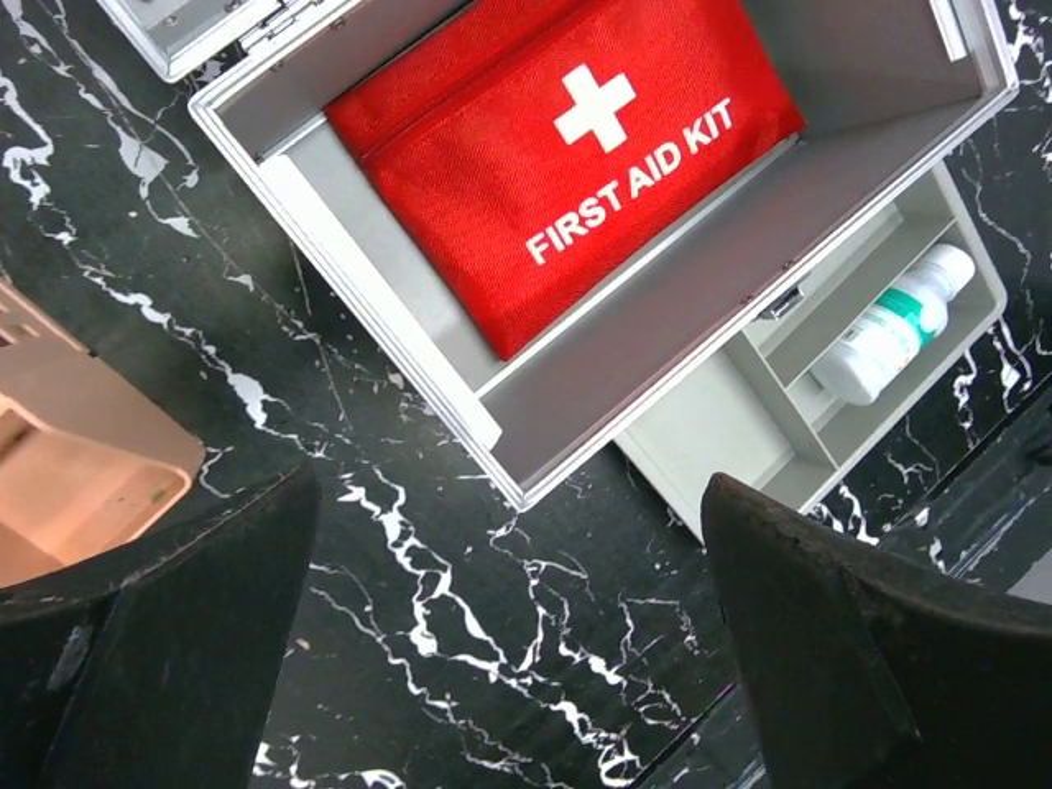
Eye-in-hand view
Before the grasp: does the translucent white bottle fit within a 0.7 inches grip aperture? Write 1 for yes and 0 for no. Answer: 0
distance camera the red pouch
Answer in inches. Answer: About 11.0 inches.
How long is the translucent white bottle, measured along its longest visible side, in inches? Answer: About 4.2 inches.
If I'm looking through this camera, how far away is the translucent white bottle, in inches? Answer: About 13.7 inches.
